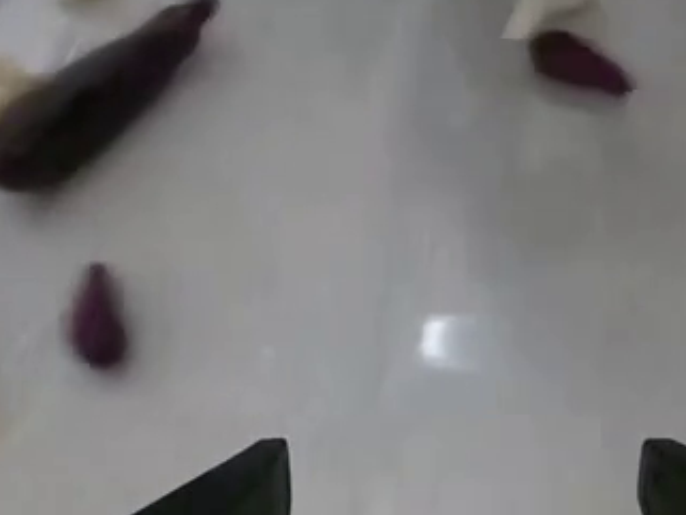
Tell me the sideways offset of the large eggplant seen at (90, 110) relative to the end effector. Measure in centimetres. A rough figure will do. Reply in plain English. To line the gripper up with the large eggplant seen at (90, 110), it needs to move 18 cm left.
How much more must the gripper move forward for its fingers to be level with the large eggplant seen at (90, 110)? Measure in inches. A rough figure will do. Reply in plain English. The approach depth from the fingertips to the large eggplant seen at (90, 110) is about 11 in.
